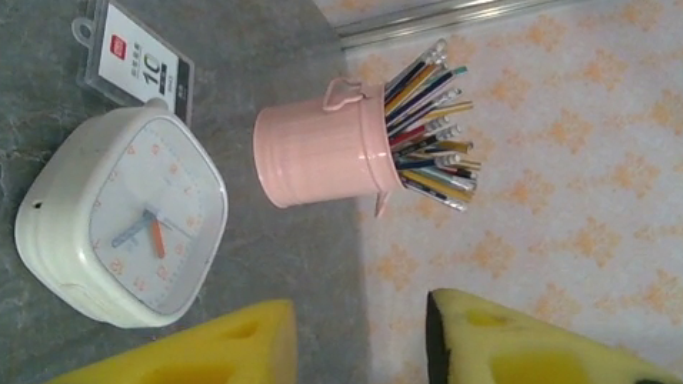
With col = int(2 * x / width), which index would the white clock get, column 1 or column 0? column 0
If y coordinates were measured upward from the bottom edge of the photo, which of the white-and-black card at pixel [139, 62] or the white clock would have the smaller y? the white clock
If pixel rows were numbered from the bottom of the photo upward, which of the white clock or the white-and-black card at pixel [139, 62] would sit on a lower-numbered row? the white clock
